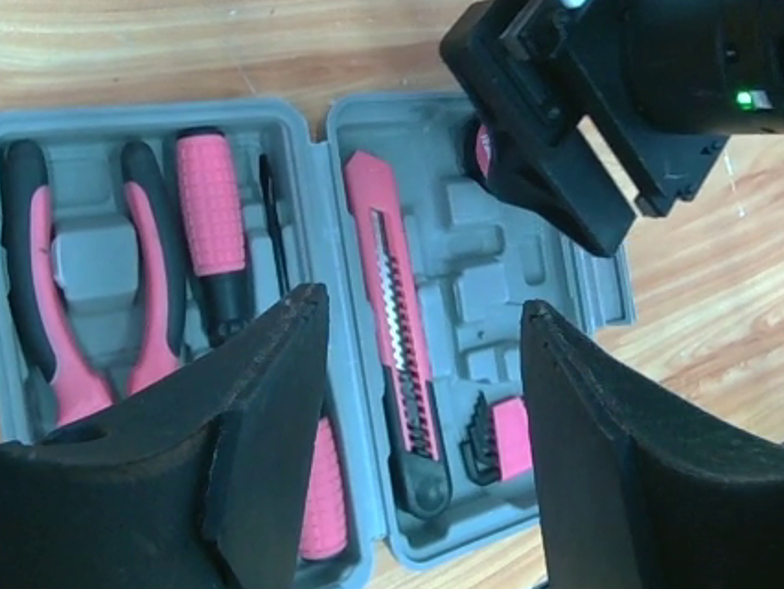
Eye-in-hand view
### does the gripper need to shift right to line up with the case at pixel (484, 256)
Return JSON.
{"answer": true}

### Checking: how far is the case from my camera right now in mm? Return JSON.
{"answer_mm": 342}

